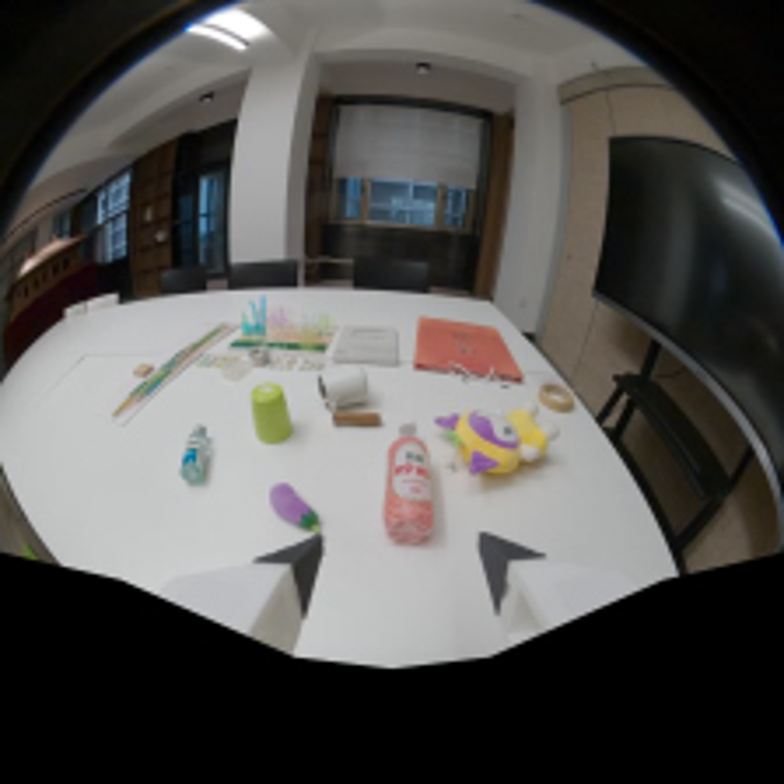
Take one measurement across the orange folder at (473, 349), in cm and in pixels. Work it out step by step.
Physical size ≈ 27.5 cm
Opposite edges: (419, 342), (509, 355)
Apparent size = √((509 - 419)² + (355 - 342)²) = 91 px
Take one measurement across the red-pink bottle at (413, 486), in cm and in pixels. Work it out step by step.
Physical size ≈ 5.9 cm
Opposite edges: (386, 486), (432, 486)
Apparent size = 432 - 386 = 46 px
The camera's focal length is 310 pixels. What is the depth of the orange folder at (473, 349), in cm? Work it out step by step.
Depth = focal length × physical size / apparent size = 310 × 27.5 / 91 = 93.7 cm
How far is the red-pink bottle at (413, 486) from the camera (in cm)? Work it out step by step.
Depth = focal length × physical size / apparent size = 310 × 5.9 / 46 = 39.8 cm
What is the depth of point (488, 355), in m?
0.86
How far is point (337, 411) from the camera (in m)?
0.60
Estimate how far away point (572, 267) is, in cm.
219.9
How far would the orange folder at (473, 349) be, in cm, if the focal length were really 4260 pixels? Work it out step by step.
Depth = focal length × physical size / apparent size = 4260 × 27.5 / 91 = 1287.4 cm
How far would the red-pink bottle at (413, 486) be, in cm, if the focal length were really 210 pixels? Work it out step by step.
Depth = focal length × physical size / apparent size = 210 × 5.9 / 46 = 26.9 cm
